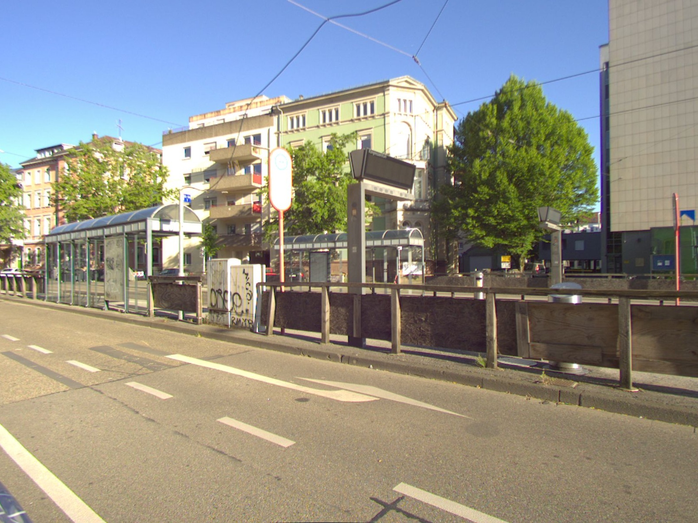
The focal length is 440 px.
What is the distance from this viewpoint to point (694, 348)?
4.46 meters

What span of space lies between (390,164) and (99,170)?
133ft

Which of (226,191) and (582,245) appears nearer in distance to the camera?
(226,191)

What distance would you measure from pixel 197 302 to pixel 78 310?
6.09 m

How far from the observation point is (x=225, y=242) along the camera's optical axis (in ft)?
134

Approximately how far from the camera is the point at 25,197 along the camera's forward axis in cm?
5847

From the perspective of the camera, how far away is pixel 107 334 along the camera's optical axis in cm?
920

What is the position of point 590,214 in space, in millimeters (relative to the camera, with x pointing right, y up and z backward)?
(17888, 3378, -33265)

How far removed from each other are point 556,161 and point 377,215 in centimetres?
1346

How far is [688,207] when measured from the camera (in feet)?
105

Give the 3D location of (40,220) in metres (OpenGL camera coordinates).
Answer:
(-41.68, 5.34, -56.77)

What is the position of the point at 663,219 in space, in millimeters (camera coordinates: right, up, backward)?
(22783, 2969, -32892)

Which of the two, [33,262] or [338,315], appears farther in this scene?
[33,262]

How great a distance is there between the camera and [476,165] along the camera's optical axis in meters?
30.5

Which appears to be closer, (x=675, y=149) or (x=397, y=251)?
(x=397, y=251)

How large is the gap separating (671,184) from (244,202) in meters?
34.7

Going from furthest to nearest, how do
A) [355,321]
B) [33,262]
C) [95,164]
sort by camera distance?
[33,262]
[95,164]
[355,321]

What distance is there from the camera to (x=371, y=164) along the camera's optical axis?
7.22 metres

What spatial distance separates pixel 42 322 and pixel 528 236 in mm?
31341

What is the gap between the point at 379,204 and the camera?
3600 cm

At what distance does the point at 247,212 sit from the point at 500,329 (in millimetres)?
36533

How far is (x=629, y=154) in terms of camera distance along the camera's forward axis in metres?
34.2

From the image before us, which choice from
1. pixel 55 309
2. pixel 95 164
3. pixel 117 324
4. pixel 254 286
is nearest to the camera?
pixel 254 286
